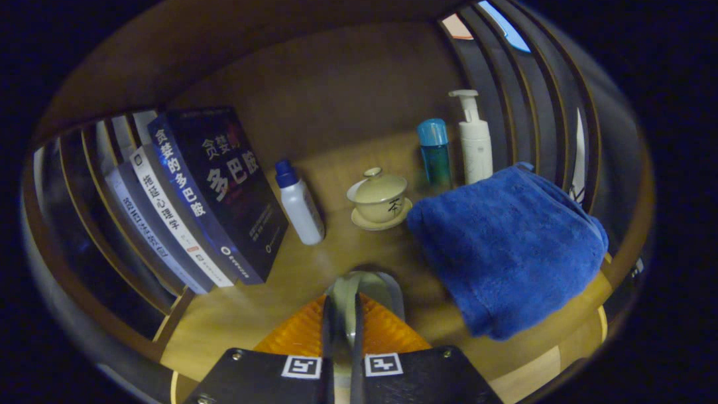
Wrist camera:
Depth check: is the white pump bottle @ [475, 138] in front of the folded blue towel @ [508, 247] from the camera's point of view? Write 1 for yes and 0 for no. 0
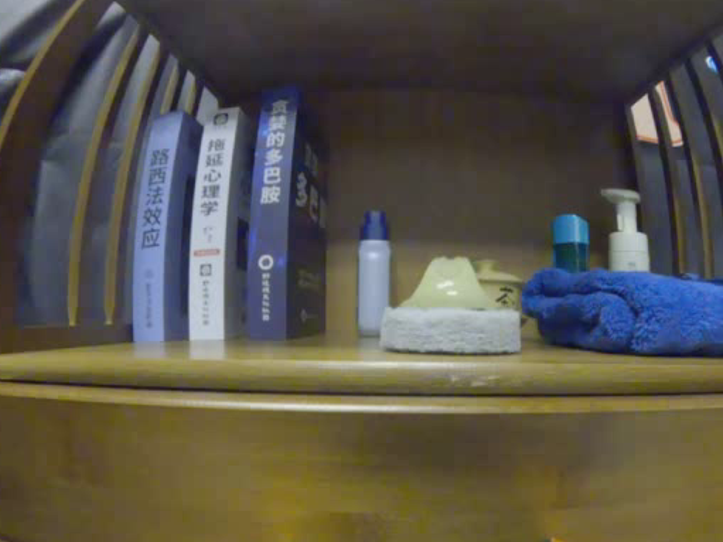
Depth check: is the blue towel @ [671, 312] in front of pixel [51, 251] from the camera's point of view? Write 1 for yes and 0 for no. 1
